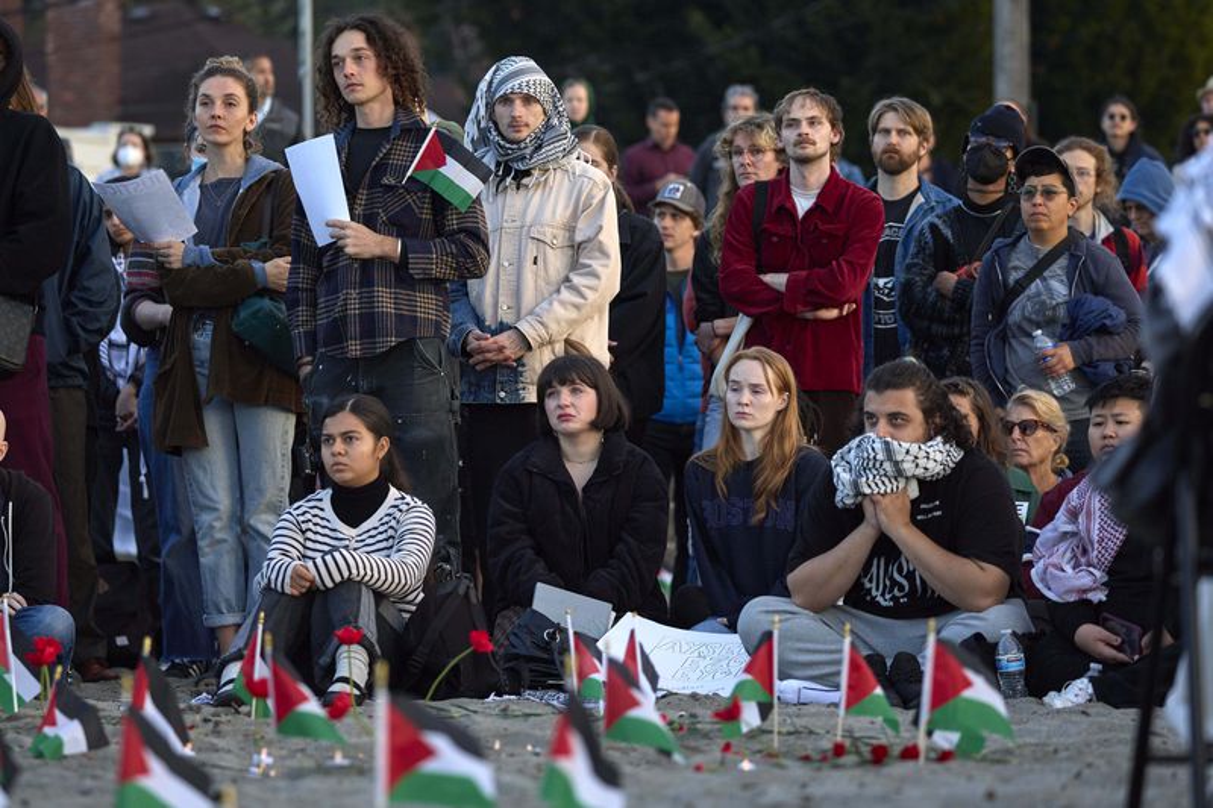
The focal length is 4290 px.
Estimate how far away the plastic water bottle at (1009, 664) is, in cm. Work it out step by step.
Opposite edges: (1009, 629), (1012, 698)
Physical span ~ 23.2 cm
Apparent span = sqrt((1012 - 1009)**2 + (698 - 629)**2) = 69 px
Depth = focal length * physical span / apparent span = 4290 * 23.2 / 69 = 1442.4 cm
